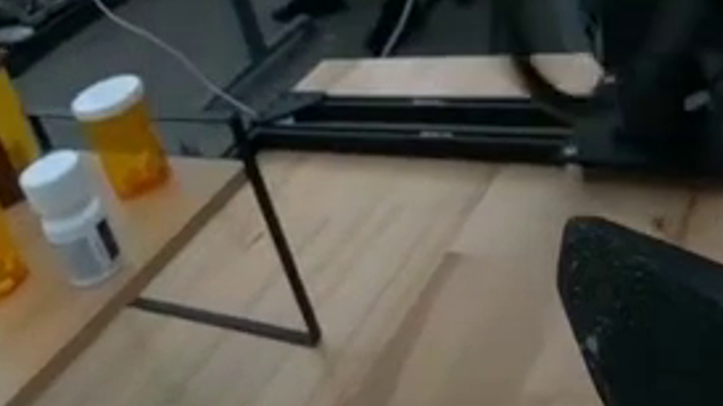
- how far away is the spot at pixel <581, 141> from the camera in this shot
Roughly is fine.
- 0.69 m
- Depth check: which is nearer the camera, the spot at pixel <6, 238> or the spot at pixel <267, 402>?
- The spot at pixel <6, 238>
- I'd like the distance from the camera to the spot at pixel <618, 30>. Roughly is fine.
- 0.60 m
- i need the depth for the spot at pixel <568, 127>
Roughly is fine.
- 0.74 m
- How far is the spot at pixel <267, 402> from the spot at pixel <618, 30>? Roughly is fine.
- 0.34 m
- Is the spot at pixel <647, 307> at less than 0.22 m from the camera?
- Yes
